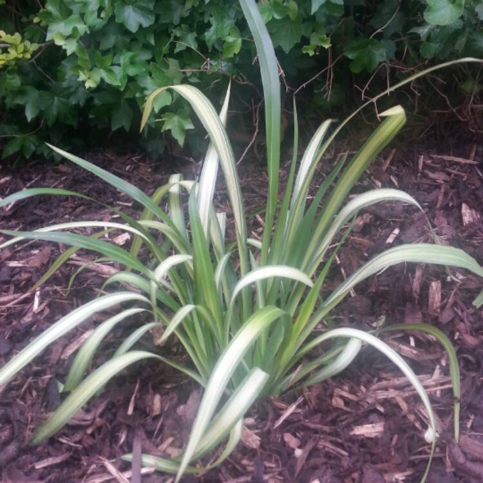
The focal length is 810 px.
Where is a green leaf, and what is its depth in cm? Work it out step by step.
Position in the image: (87, 393)
Edges: (30, 442), (140, 350)
Size in the image = √((140 − 30)² + (442 − 350)²) = 143 px
Physical size ≈ 16.5 cm
Distance from the camera = focal length × physical size ÷ size in the image = 810 × 16.5 ÷ 143 = 93.5 cm
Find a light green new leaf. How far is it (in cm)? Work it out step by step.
Position in the image: (210, 172)
Edges: (205, 236), (230, 82)
Size in the image = √((230 − 205)² + (236 − 82)²) = 156 px
Physical size ≈ 21.2 cm
Distance from the camera = focal length × physical size ÷ size in the image = 810 × 21.2 ÷ 156 = 110.1 cm
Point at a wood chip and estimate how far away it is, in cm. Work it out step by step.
Position in the image: (51, 461)
Edges: (33, 467), (70, 454)
Size in the image = √((70 − 33)² + (467 − 454)²) = 39 px
Physical size ≈ 4.9 cm
Distance from the camera = focal length × physical size ÷ size in the image = 810 × 4.9 ÷ 39 = 101.8 cm
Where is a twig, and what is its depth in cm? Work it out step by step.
Position in the image: (254, 133)
Edges: (237, 165), (261, 102)
Size in the image = √((261 − 237)² + (165 − 102)²) = 67 px
Physical size ≈ 12.2 cm
Distance from the camera = focal length × physical size ÷ size in the image = 810 × 12.2 ÷ 67 = 147.5 cm
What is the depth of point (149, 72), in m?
1.386
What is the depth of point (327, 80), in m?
1.398
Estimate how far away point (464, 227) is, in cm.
131.3
